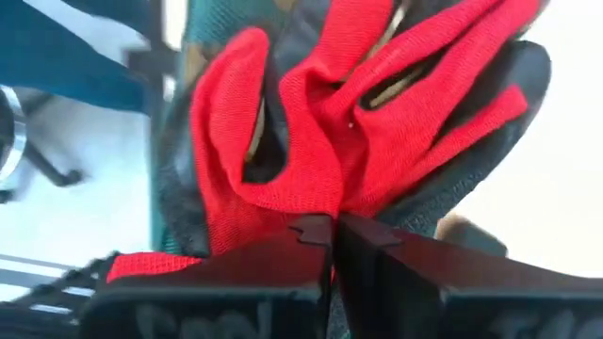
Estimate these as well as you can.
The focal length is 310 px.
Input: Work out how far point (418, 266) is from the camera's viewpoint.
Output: 5.4 cm.
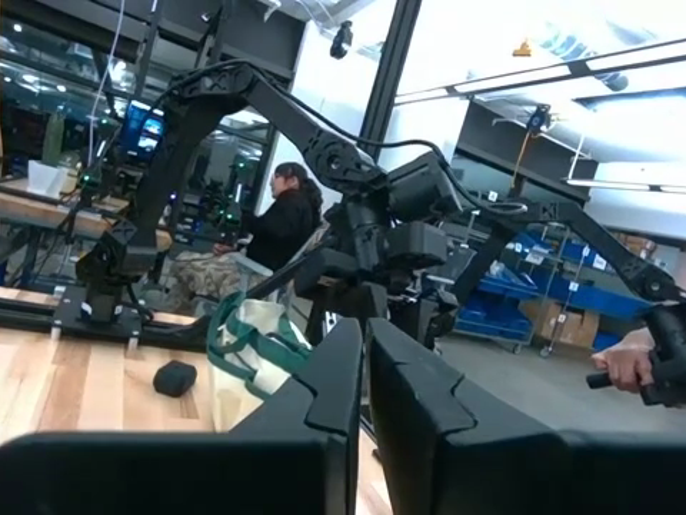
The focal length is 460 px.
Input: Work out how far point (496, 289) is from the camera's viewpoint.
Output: 424.3 cm.
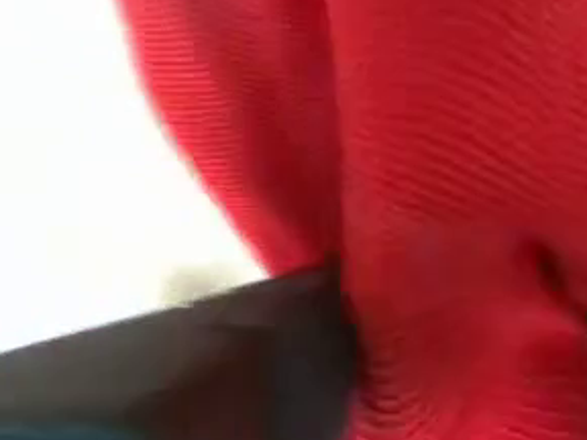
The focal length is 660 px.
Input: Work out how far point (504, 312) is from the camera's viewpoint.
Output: 8.7 cm.
